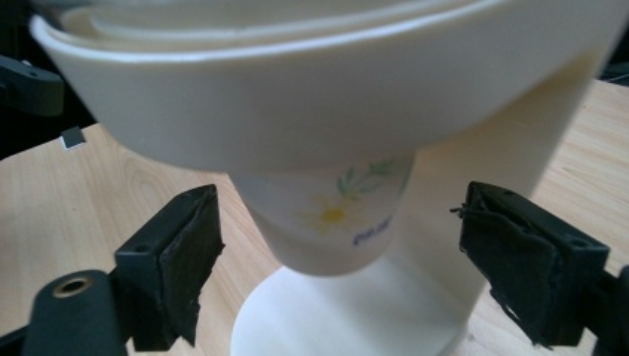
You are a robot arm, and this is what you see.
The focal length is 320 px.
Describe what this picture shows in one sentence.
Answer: A close-up view past two black gripper fingers shows a white cup with a yellow flower and green leaf design below a larger pale rim, with a white stand behind it on a light wood-grain table.
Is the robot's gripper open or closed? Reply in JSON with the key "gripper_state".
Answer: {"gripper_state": "open"}
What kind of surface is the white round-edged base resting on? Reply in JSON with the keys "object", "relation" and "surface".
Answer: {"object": "white round-edged base", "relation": "on", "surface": "wood-grain table"}
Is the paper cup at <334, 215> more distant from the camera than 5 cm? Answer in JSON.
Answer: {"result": true}
